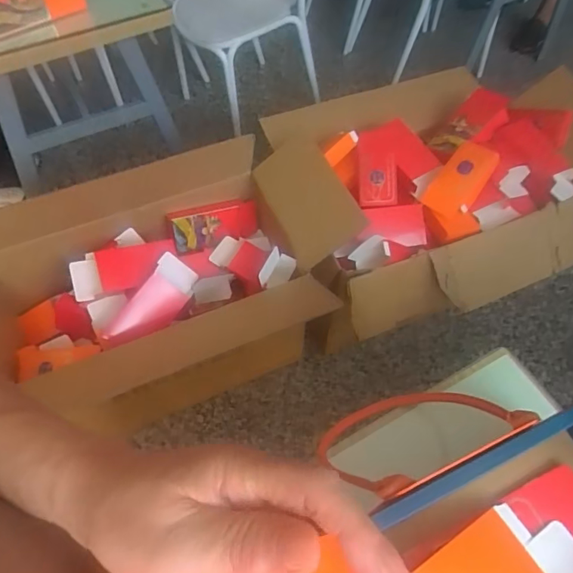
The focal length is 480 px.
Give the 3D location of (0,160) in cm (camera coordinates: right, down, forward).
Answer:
(-93.5, -41.2, 155.8)

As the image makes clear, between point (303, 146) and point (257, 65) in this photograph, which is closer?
point (303, 146)

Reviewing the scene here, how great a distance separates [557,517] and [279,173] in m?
1.008

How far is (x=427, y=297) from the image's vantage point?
117.4 centimetres

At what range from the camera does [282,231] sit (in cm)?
128.8

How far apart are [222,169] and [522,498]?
0.974 meters

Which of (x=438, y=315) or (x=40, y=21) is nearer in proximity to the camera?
(x=40, y=21)

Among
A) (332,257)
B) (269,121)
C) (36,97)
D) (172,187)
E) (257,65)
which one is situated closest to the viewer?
(332,257)

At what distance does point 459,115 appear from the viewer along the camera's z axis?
1322 millimetres

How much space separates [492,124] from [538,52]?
136.2 centimetres

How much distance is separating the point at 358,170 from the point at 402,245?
22.7 cm

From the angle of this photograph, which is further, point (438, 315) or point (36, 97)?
point (36, 97)

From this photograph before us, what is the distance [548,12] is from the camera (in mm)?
2103

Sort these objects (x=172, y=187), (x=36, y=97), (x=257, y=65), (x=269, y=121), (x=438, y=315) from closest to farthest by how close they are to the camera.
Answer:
(x=172, y=187)
(x=269, y=121)
(x=438, y=315)
(x=36, y=97)
(x=257, y=65)

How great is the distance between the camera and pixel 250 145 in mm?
1163

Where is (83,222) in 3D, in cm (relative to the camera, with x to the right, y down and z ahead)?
(-49.5, -15.5, 115.8)

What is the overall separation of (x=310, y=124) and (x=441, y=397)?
0.938 metres

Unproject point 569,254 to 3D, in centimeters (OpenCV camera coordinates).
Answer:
(72.6, -8.3, 122.2)

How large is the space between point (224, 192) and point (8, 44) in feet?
2.042

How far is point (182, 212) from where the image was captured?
4.124ft

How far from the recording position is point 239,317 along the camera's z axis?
1.017 meters

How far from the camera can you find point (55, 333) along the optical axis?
1236mm

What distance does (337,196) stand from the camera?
3.848ft
